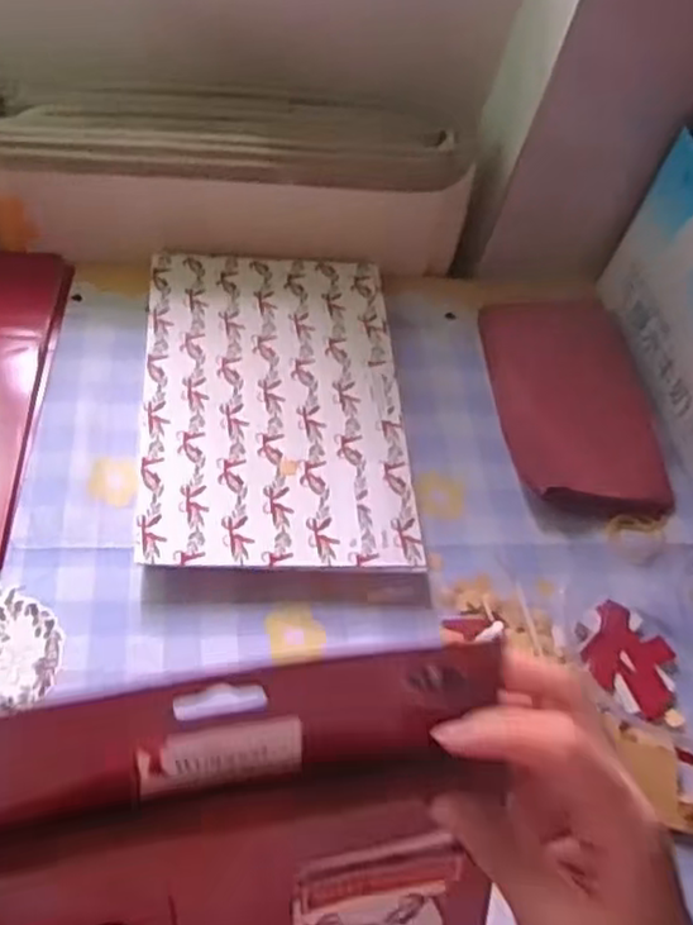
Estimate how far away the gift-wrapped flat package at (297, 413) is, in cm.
59.2
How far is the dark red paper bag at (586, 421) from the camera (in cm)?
62.5
